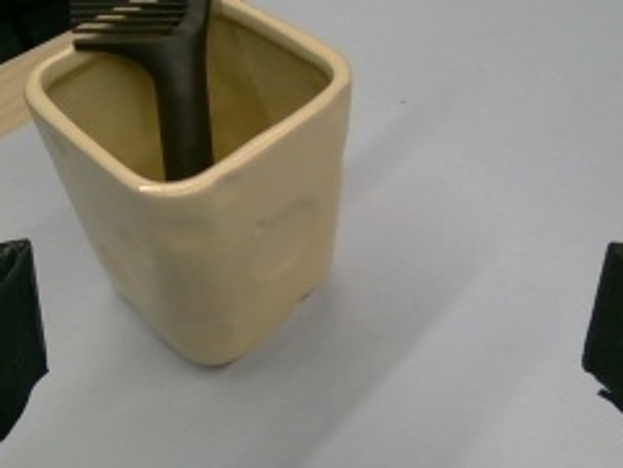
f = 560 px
measured depth of the cup at (x=221, y=259) = 6.6 inches
measured depth of the surface at (x=146, y=407) = 8.4 inches
measured depth of the surface at (x=254, y=226) = 6.7 inches
measured depth of the surface at (x=538, y=456) = 8.2 inches
